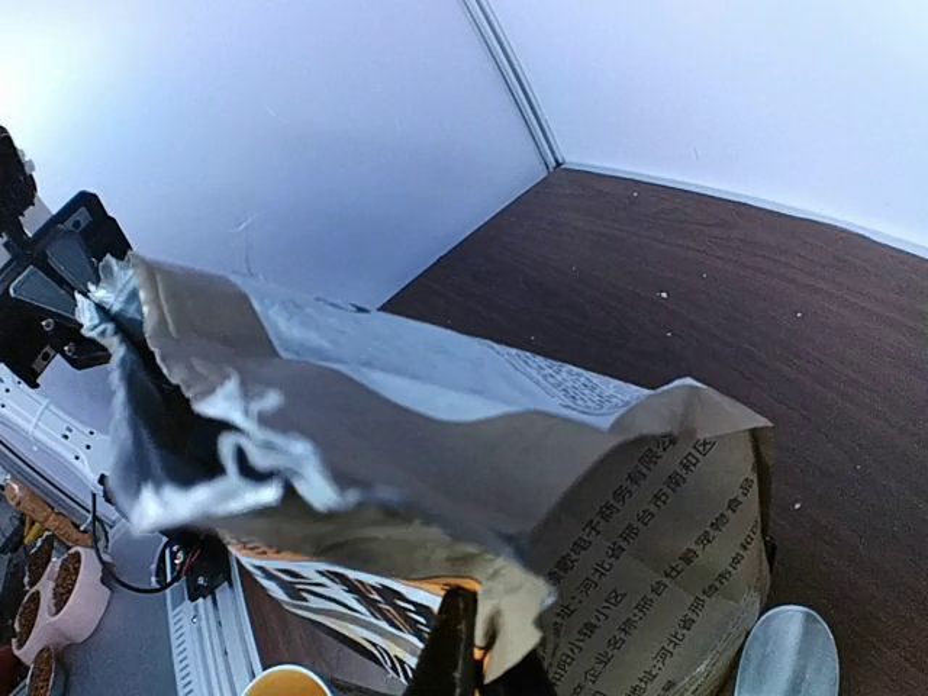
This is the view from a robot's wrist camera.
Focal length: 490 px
Ignoring sideways offset, the scoop is ahead of the fingertips along the approach axis by 41 mm.
The horizontal and vertical correction to target the scoop is 163 mm to the right and 131 mm down.
